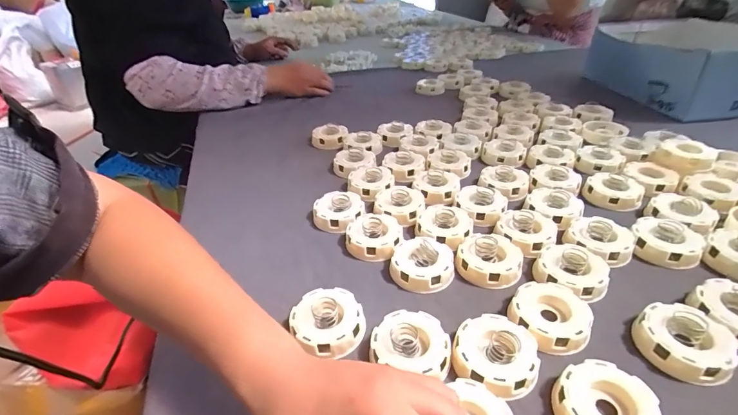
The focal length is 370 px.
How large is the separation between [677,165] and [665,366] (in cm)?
34.5

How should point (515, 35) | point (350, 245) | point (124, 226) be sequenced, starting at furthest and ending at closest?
1. point (515, 35)
2. point (350, 245)
3. point (124, 226)

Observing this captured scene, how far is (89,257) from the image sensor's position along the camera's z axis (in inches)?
10.40

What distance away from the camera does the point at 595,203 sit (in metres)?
0.489

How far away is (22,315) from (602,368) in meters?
0.825

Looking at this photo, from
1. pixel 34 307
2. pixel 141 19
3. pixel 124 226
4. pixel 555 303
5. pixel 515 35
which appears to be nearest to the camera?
pixel 124 226

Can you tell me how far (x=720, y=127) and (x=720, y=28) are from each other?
33.9 centimetres

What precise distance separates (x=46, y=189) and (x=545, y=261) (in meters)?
0.410

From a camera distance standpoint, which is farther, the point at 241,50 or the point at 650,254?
the point at 241,50

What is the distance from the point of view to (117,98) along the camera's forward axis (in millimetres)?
988

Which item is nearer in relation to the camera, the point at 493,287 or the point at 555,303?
the point at 555,303

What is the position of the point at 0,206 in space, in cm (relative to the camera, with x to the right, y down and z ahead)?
(-19.8, -0.1, 20.0)

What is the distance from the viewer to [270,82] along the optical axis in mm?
933

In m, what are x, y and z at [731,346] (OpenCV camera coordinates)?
(0.283, 0.108, 0.291)

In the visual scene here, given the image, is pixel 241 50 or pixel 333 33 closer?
pixel 241 50

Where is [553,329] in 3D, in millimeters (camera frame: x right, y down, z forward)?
(155, 103, 313)

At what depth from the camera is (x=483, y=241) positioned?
406mm

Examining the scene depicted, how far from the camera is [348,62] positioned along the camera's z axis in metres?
1.169

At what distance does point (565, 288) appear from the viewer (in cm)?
34.9

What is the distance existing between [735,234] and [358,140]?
19.69 inches

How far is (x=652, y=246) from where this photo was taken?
1.300ft

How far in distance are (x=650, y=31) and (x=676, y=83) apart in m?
0.274

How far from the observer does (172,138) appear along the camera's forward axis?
1.009 m
